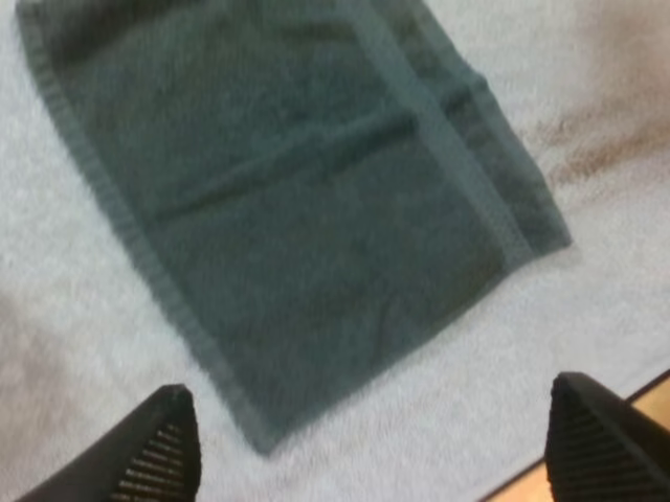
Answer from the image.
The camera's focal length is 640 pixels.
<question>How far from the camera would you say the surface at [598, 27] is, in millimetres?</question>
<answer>The depth is 530 millimetres.</answer>
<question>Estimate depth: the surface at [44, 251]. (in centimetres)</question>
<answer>Estimated at 33.2 centimetres.</answer>
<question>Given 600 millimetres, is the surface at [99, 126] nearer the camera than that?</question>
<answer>yes</answer>
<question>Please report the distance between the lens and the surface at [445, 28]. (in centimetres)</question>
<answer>Around 48.0 centimetres.</answer>
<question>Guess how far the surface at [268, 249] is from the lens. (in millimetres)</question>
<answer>It's 372 millimetres away.</answer>
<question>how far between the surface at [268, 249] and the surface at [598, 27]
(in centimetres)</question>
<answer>Around 35.1 centimetres, point to point.</answer>
